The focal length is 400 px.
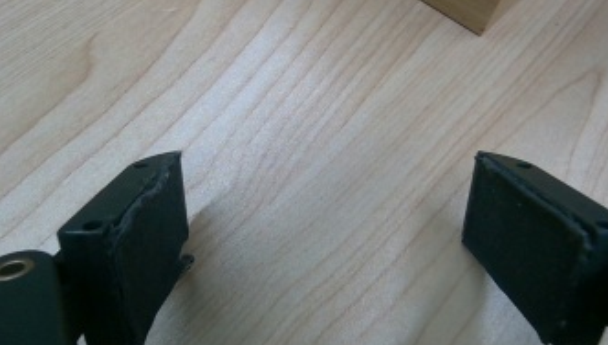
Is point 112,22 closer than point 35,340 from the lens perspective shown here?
No

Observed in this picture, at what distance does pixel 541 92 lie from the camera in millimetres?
124

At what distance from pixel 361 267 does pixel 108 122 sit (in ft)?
0.275

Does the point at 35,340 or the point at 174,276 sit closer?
the point at 35,340

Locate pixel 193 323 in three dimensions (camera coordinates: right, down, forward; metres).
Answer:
(-0.026, 0.036, 0.092)

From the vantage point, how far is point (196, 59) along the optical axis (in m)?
0.128

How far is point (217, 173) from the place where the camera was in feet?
0.361

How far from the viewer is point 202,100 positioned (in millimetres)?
121

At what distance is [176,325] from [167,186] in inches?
1.34

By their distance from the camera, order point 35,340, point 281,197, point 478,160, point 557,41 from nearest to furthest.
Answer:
point 35,340 < point 478,160 < point 281,197 < point 557,41

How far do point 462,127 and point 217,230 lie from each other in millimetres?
76

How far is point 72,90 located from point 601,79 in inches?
6.53

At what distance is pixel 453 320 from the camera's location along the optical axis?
0.093 m

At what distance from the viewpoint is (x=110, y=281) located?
6.5 centimetres

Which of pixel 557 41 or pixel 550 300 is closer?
pixel 550 300

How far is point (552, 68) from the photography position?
0.129 m

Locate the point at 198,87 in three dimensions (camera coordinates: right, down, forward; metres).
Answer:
(-0.033, -0.026, 0.123)

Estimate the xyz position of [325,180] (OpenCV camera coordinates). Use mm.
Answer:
(6, 2, 109)

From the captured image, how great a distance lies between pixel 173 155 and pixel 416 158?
6.6 centimetres

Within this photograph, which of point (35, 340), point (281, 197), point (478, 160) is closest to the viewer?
point (35, 340)

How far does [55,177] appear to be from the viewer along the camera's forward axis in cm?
10.9

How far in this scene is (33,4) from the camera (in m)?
0.139

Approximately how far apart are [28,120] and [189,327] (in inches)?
3.15
